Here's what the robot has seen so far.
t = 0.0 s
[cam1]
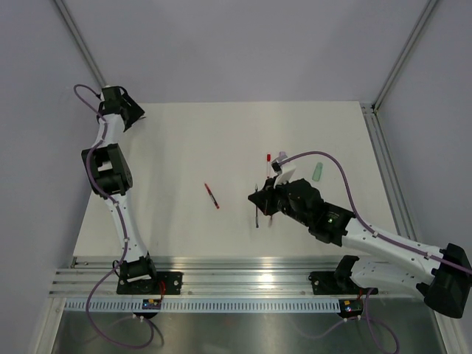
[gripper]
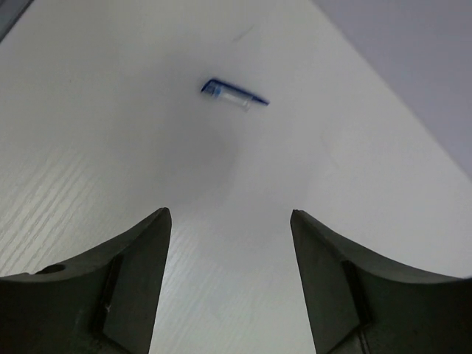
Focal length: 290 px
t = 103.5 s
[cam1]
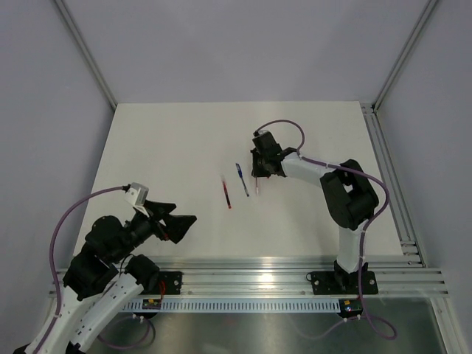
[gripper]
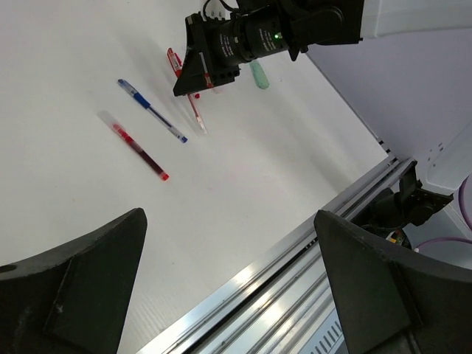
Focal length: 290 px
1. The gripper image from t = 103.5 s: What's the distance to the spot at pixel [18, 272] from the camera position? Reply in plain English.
Somewhere near 68 mm.
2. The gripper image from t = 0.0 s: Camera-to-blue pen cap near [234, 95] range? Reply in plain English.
Approximately 208 mm.
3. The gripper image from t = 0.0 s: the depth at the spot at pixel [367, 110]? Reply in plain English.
Depth: 255 mm.
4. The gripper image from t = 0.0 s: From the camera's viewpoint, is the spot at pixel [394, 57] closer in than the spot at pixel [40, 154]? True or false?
False.
